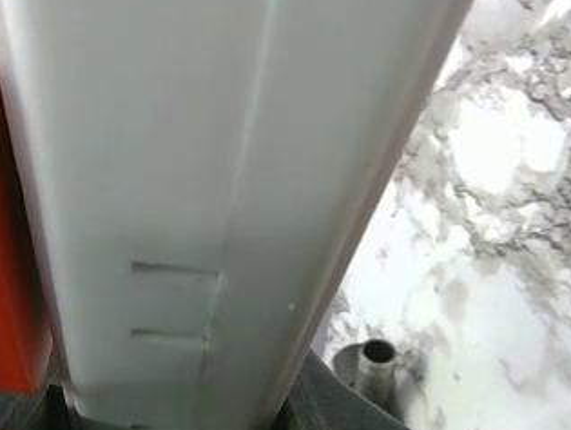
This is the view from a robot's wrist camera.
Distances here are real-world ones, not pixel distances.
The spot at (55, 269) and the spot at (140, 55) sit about 3 centimeters from each other.
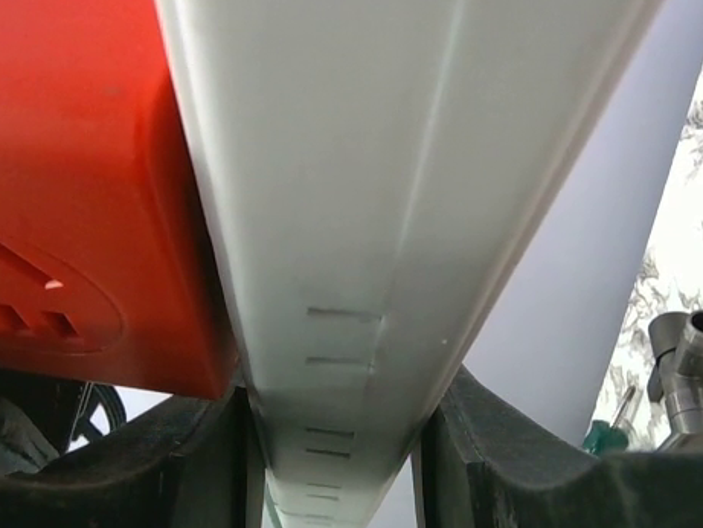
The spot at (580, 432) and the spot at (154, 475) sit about 60 centimeters from each other.
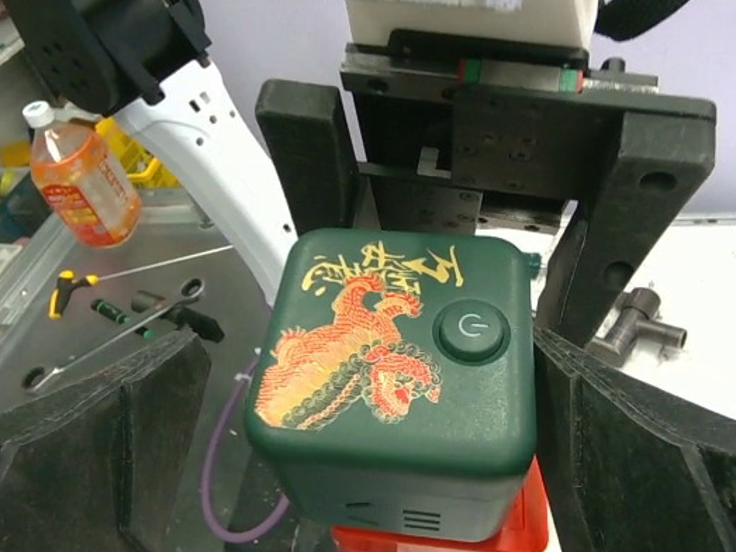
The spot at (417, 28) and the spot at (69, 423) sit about 11 centimeters from each other.
